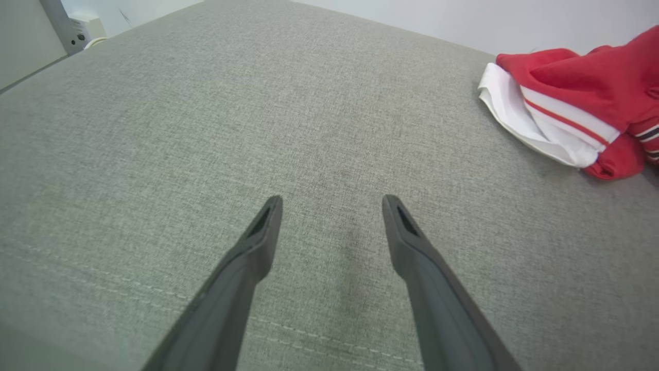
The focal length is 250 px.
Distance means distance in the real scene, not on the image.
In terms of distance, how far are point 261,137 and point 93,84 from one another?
0.142 m

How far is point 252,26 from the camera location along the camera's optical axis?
26.4 cm

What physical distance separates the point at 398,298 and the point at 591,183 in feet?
0.611

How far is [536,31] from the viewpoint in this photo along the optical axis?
47.7cm

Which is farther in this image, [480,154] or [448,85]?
[448,85]

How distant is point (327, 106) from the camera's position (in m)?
0.188

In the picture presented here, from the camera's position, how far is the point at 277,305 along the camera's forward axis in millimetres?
125

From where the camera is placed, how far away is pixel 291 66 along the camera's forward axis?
0.215m

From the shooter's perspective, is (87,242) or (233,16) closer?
(87,242)

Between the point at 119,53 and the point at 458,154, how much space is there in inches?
11.67

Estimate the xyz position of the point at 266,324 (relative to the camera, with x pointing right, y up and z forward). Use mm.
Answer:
(-31, -65, 123)

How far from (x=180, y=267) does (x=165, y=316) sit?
0.084 ft

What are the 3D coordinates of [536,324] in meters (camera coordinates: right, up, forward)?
(0.114, -0.070, 0.128)

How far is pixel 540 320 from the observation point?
0.129 m

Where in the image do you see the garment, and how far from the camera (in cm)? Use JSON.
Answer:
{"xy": [576, 98], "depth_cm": 19.2}

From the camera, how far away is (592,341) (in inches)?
4.94

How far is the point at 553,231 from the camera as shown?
154mm

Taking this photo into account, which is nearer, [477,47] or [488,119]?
[488,119]
